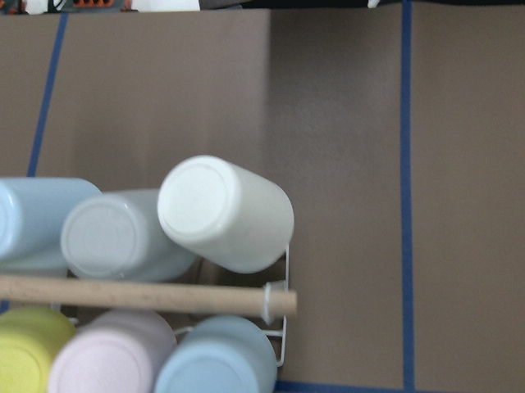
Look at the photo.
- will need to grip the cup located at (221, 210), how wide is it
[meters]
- approximately 0.062 meters
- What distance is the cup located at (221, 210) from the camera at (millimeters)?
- approximately 224 millimeters
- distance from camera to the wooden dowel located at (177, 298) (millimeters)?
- approximately 200 millimeters
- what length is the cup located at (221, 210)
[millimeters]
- approximately 95 millimeters
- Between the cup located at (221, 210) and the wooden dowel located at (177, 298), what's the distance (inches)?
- approximately 2.2 inches
